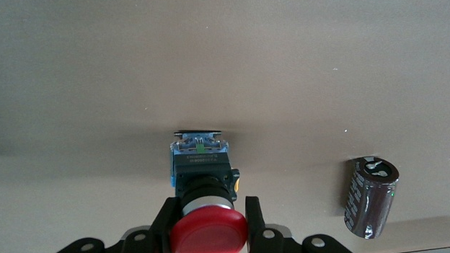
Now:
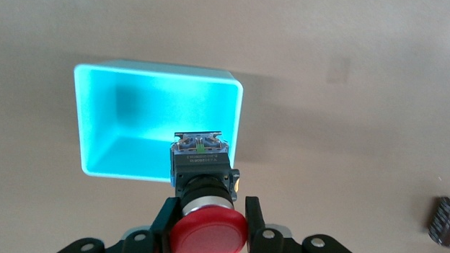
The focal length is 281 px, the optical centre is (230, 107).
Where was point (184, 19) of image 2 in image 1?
out of view
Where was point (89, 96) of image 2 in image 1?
out of view
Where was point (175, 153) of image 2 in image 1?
moved
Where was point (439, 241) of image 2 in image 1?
[354, 230]
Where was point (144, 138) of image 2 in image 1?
out of view
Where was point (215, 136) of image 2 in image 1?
moved
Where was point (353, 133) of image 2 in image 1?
[151, 77]
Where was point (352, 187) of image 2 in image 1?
hidden
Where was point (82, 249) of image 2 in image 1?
on the gripper
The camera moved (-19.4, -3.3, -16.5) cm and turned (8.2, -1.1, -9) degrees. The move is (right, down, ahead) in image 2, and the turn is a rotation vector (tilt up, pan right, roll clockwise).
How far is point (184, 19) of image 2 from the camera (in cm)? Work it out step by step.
In image 1: out of view, so can't triangulate
Depth by eye ~ 29.2 cm
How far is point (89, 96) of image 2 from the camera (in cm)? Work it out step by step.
In image 1: out of view, so can't triangulate
Depth by eye ~ 26.1 cm
